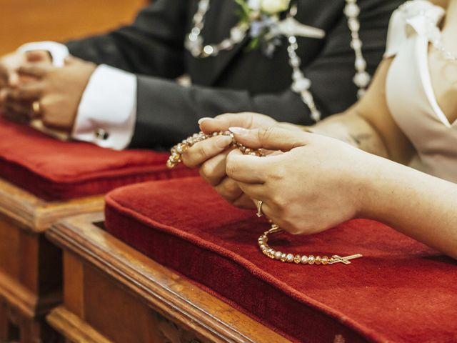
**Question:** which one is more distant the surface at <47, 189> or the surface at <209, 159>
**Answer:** The surface at <47, 189>.

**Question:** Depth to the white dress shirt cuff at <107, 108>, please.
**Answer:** 46.7in.

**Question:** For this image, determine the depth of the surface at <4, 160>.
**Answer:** 45.5in.

